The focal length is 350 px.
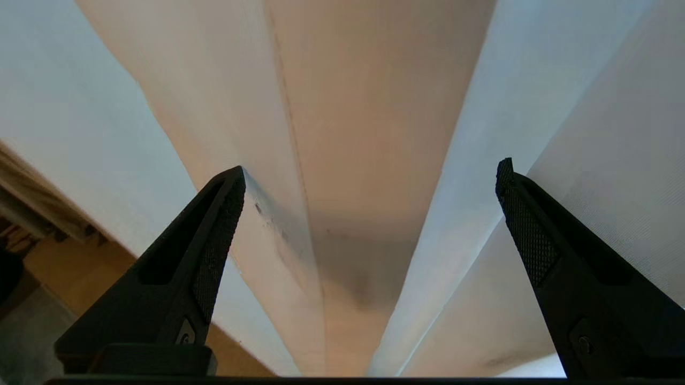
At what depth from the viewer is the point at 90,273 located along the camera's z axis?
1331 millimetres

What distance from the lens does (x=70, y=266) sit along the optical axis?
135.4 centimetres

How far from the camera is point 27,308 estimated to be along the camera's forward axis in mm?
1271

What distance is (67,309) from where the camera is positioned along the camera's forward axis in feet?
4.125

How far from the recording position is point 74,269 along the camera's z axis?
134.4 cm
